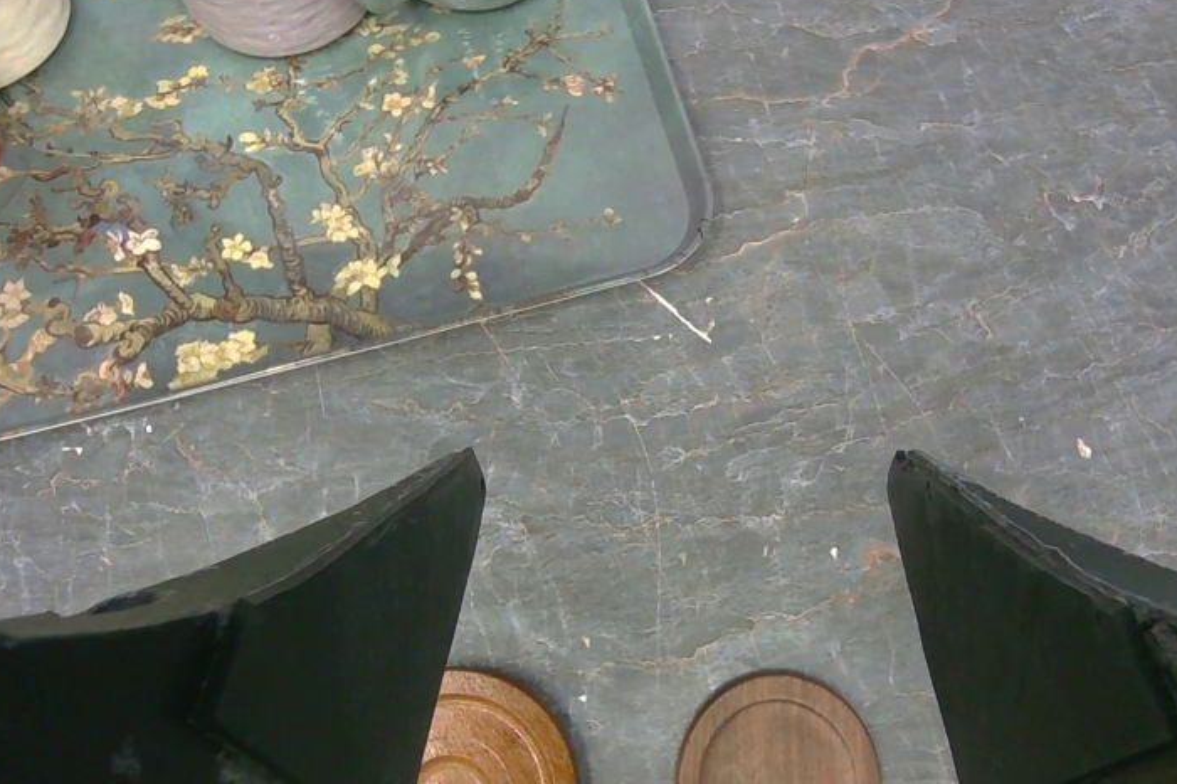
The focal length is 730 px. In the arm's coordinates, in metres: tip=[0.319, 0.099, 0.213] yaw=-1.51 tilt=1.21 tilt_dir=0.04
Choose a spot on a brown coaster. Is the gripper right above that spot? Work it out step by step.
Brown coaster: pixel (775, 732)
Spot straight below the gripper: (662, 555)
Offset right in the image: about 0.051 m
Offset up in the image: about -0.077 m
Image right, in the arm's axes = (cos(yaw), sin(yaw)) = (cos(-1.51), sin(-1.51)) = (0.061, -0.998)
Image up, in the arm's axes = (-sin(yaw), cos(yaw)) = (0.998, 0.061)
Move = offset right * image right + offset up * image up = 0.051 * (0.061, -0.998) + (-0.077) * (0.998, 0.061) = (-0.074, -0.056) m
New position = tip + move = (0.319, 0.099) + (-0.074, -0.056) = (0.245, 0.043) m
Length of the move = sqrt((-0.074)^2 + (-0.056)^2) = 0.093 m
Lined up (within 0.02 m)? 0.093 >= 0.02, so no
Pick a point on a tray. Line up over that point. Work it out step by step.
Tray: pixel (261, 216)
Spot straight below the gripper: (662, 555)
Offset right in the image: about -0.210 m
Offset up in the image: about 0.169 m
Image right, in the arm's axes = (cos(yaw), sin(yaw)) = (cos(-1.51), sin(-1.51)) = (0.061, -0.998)
Image up, in the arm's axes = (-sin(yaw), cos(yaw)) = (0.998, 0.061)
Move = offset right * image right + offset up * image up = -0.210 * (0.061, -0.998) + 0.169 * (0.998, 0.061) = (0.156, 0.220) m
New position = tip + move = (0.319, 0.099) + (0.156, 0.220) = (0.475, 0.319) m
Length of the move = sqrt(0.156^2 + 0.220^2) = 0.270 m
Already lined up (within 0.02 m)? 0.270 >= 0.02, so no
